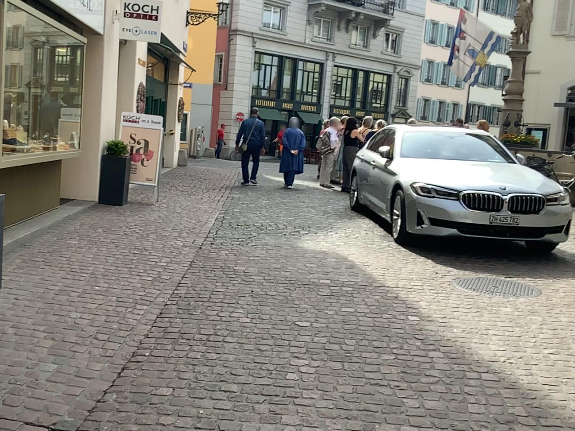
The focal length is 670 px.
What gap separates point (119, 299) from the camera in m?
4.74

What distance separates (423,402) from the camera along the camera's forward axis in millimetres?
3314

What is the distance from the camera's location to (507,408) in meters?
3.29

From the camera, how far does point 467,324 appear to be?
15.3ft

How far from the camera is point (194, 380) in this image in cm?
344

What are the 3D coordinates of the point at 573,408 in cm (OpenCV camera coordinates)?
(137, 93, 334)

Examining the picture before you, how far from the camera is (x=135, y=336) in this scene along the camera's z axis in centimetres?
403

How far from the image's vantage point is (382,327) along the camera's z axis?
14.8 ft

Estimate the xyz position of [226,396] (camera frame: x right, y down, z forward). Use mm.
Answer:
(-303, 886, 3269)

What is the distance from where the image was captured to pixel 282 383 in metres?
3.46

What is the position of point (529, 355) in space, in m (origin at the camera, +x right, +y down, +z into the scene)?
(1.43, 0.83, 4.07)

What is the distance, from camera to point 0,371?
3322mm
